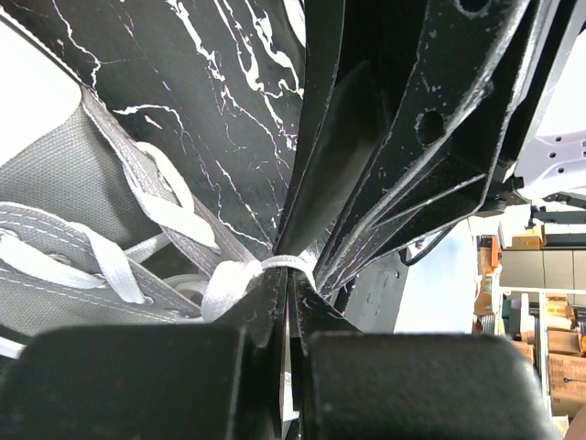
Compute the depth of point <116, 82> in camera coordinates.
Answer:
17.8 cm
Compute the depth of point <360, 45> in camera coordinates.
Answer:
11.1 cm
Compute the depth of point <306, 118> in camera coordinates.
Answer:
13.0 cm
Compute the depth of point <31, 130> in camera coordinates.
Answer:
10.8 cm
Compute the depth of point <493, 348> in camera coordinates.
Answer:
3.4 cm
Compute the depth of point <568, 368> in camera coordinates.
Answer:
331.8 cm
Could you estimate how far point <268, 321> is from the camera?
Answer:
8.4 cm
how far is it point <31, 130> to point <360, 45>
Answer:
10.5 cm
